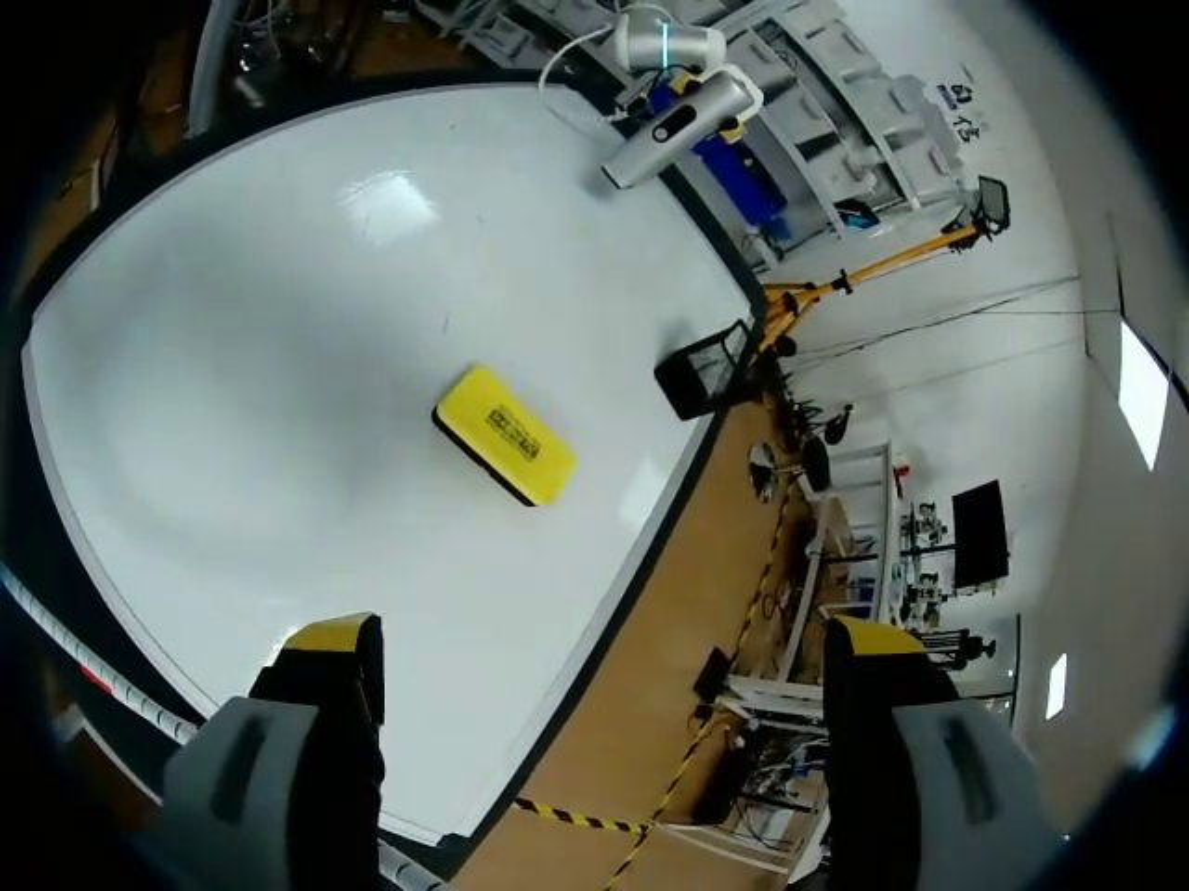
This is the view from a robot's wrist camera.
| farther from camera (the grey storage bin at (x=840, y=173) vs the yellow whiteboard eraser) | the grey storage bin |
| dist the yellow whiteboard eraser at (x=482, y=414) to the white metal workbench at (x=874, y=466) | 324cm |
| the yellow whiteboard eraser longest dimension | 11cm |
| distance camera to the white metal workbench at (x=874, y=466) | 260cm |
